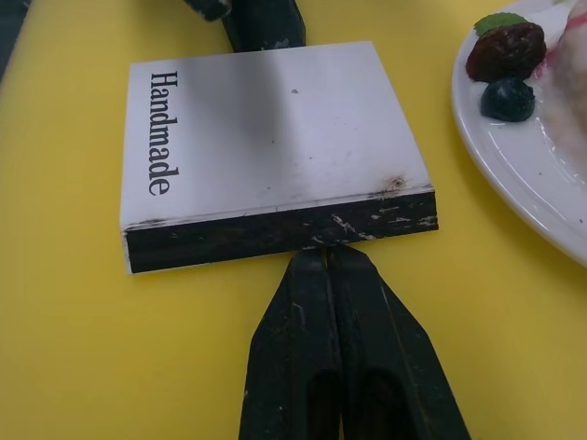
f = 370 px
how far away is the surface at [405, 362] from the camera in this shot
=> approximately 6.1 centimeters
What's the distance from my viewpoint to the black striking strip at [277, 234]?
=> approximately 9.6 centimeters
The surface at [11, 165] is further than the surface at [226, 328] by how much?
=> approximately 2.1 centimeters
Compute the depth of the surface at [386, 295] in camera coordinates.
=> approximately 7.5 centimeters
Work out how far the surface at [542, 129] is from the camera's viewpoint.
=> approximately 9.8 centimeters
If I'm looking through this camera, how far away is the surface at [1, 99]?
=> approximately 12.4 centimeters
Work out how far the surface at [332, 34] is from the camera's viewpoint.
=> approximately 13.8 centimeters
